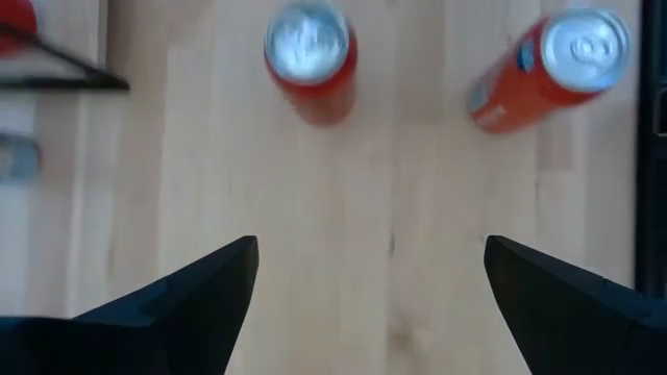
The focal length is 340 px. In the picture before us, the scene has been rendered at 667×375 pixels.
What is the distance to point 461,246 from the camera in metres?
0.33

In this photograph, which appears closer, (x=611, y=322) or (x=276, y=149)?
(x=611, y=322)

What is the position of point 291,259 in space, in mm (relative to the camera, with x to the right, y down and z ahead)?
(-45, 68, 336)

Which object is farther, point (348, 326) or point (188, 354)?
point (348, 326)

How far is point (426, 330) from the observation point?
32.9cm

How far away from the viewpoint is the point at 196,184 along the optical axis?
342mm

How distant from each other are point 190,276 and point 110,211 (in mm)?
334

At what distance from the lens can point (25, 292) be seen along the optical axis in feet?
1.13

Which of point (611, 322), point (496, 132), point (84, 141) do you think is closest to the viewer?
point (611, 322)

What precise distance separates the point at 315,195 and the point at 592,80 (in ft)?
0.77

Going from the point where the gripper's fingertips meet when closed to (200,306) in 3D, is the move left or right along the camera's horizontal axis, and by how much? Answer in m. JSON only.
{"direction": "left", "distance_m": 0.039}

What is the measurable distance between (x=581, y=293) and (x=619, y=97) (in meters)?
0.37

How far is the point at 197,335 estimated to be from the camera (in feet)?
0.23

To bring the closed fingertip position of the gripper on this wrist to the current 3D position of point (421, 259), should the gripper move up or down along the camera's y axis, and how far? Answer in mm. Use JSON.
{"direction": "down", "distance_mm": 48}

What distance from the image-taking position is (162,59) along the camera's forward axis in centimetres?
34.8

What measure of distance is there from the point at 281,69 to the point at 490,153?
0.23 metres

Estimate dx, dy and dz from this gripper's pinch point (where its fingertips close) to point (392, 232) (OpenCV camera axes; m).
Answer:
(0.045, 0.022, 0.223)

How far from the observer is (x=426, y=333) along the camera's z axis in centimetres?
32.9

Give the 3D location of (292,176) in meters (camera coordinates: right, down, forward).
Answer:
(-0.044, -0.015, 0.338)

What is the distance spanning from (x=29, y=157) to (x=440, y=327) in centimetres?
44.4

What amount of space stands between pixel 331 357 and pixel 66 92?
0.39 meters

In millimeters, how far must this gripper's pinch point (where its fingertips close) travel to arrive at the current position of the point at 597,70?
206

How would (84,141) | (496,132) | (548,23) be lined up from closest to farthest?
(548,23) < (496,132) < (84,141)

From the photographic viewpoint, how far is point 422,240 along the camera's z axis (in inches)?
13.05

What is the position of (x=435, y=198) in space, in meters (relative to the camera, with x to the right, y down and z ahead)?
(0.097, 0.007, 0.332)

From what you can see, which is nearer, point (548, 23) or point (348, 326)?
point (548, 23)

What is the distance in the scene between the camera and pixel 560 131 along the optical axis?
1.083 ft
